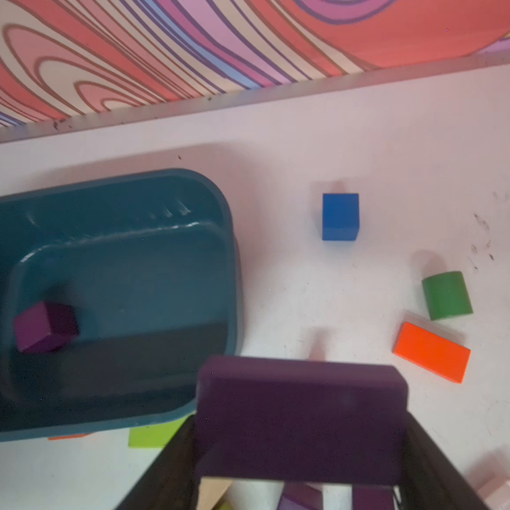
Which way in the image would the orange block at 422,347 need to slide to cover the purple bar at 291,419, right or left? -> Left
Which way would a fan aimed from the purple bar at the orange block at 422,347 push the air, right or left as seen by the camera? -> Right
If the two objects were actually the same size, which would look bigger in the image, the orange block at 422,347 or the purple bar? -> The purple bar
